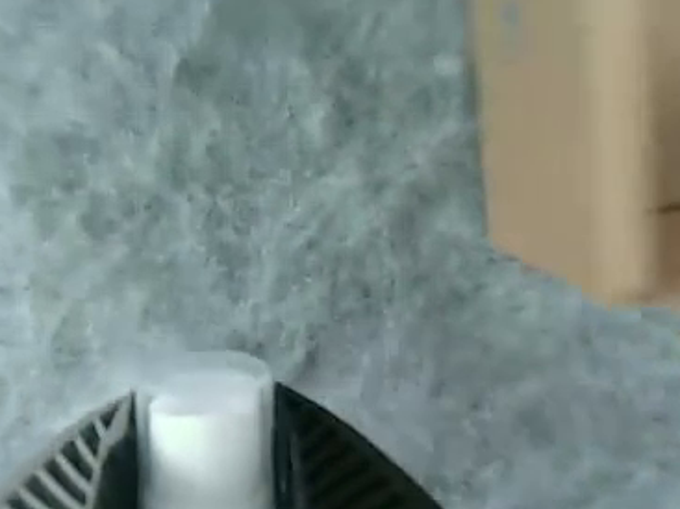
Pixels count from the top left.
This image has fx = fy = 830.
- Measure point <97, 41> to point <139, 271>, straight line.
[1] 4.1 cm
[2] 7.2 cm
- 1
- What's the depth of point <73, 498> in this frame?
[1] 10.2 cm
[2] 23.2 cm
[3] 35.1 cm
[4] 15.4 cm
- 1
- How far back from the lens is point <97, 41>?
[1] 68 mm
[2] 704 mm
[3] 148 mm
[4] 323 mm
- 3
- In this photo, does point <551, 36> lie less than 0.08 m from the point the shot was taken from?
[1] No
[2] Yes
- 1
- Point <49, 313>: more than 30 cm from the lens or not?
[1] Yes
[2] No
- 2
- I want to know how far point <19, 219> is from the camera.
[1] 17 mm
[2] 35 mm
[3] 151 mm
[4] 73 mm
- 3
